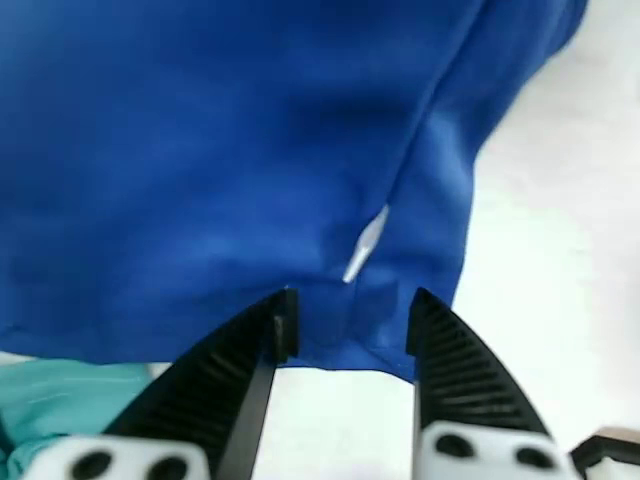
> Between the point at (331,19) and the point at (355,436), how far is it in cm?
Best guess: 14.3 cm.
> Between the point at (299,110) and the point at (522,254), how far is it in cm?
Best guess: 8.2 cm.
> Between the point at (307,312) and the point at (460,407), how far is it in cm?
Best guess: 7.1 cm.
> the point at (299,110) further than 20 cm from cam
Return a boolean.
False
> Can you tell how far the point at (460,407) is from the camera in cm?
It's roughly 8.5 cm from the lens.
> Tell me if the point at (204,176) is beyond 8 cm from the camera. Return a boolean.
True
